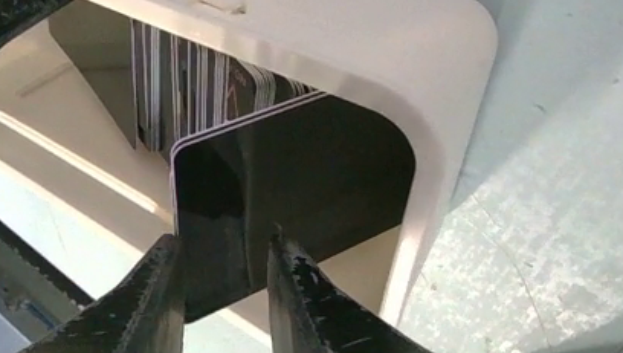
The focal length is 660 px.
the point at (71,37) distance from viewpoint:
0.250 meters
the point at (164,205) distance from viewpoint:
0.213 meters
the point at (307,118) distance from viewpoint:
0.156 meters
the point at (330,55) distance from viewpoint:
0.126 meters
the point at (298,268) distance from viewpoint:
0.119 meters
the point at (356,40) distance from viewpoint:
0.136 meters
